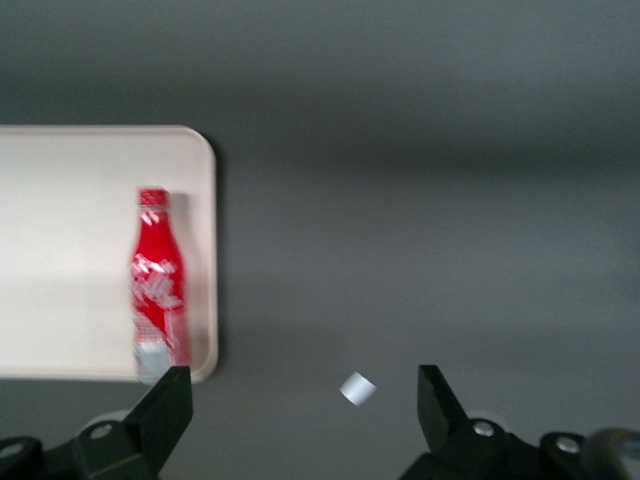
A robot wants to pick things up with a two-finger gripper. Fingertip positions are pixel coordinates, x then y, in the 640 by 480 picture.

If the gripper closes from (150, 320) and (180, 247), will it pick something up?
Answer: No

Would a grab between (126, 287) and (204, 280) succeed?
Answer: Yes

